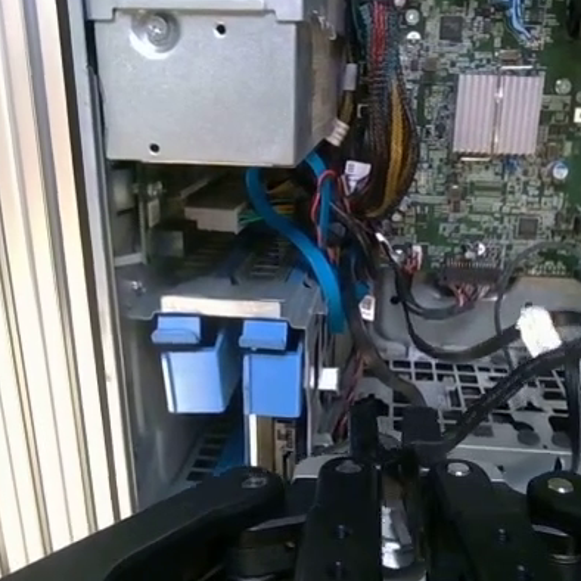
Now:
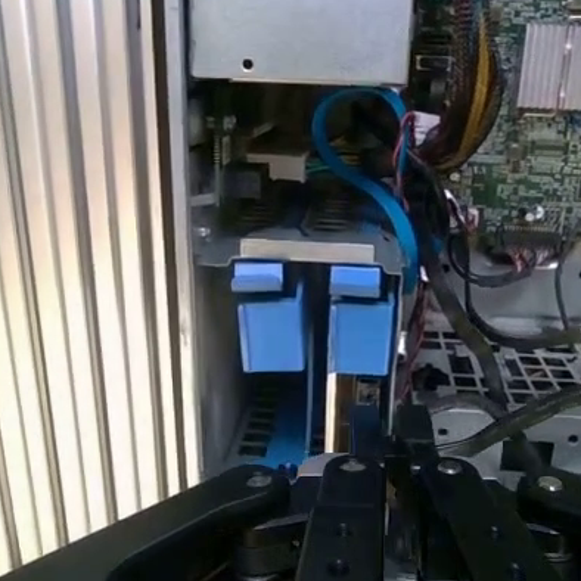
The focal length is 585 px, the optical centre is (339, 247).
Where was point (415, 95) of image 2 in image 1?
[351, 143]
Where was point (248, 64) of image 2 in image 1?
[155, 148]
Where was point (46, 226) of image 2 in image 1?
[24, 258]
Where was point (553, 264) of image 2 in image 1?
[495, 298]
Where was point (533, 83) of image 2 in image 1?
[467, 129]
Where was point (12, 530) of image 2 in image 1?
[1, 543]
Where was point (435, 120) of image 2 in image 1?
[367, 169]
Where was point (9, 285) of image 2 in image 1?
out of view
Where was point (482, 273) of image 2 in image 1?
[429, 306]
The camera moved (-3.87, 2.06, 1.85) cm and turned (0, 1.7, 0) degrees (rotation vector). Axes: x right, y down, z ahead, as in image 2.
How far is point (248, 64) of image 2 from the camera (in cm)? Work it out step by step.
In image 1: (155, 148)
Lens distortion: small
Corrected for the turn = (155, 148) rotated by (0, -1.7, 0) degrees = (136, 147)
Disparity in x = 136 − 248 = -112 px
Pixels from centre = 136 − 339 = -203 px
Depth = (focal length × move right − pixels from centre × move ahead) / disparity = (585 × (-3.87) − (-203) × 1.85) / (-112) = (-2263.95 − (-375.55)) / (-112) = -1888.4 / (-112) = 16.9 cm
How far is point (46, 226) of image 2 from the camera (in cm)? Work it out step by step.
In image 1: (24, 258)
Lens distortion: small
Corrected for the turn = (24, 258) rotated by (0, -1.7, 0) degrees = (1, 258)
Disparity in x = 1 − 46 = -45 px
Pixels from centre = 1 − 339 = -338 px
Depth = (focal length × move right − pixels from centre × move ahead) / disparity = (585 × (-3.87) − (-338) × 1.85) / (-45) = (-2263.95 − (-625.3)) / (-45) = -1638.65 / (-45) = 36.4 cm
